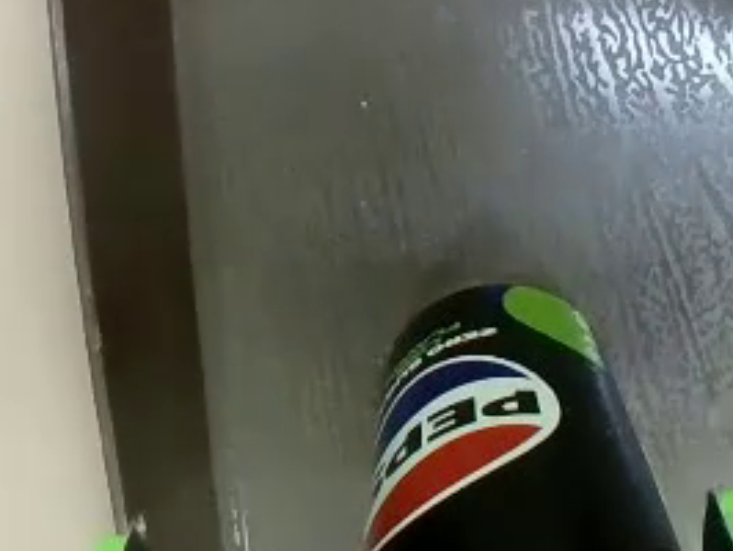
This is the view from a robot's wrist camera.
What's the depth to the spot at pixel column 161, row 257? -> 21.5 centimetres
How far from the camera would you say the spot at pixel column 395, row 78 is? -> 20.7 centimetres
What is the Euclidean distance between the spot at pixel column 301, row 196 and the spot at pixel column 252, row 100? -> 2.4 centimetres
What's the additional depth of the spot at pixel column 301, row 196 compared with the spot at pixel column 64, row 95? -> 3.1 centimetres
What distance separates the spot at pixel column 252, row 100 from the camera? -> 21.0 centimetres
